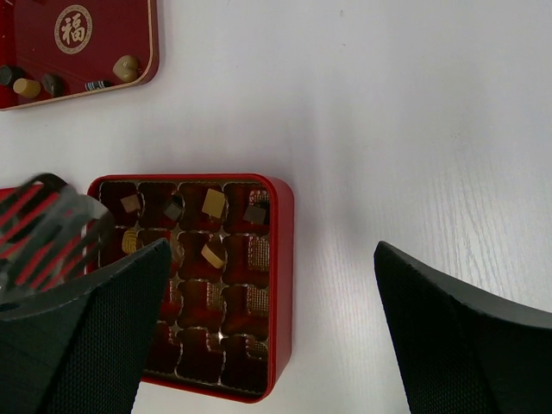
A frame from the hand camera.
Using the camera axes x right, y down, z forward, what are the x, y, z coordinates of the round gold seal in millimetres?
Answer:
(-233, -207, 382)
